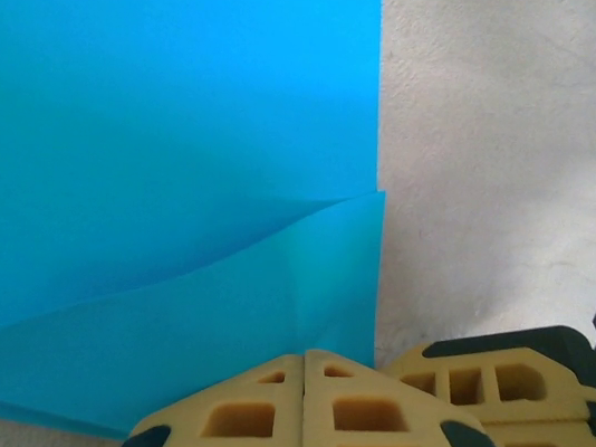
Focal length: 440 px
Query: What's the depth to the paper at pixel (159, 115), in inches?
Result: 2.7
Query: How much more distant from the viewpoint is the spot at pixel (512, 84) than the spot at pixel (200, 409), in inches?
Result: 2.8
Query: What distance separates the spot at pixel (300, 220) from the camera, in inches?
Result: 3.4
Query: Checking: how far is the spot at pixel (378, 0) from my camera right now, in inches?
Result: 3.7
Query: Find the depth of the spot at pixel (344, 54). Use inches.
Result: 3.6
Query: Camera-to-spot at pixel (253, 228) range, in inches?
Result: 3.3
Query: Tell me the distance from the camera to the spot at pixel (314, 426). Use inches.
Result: 2.5
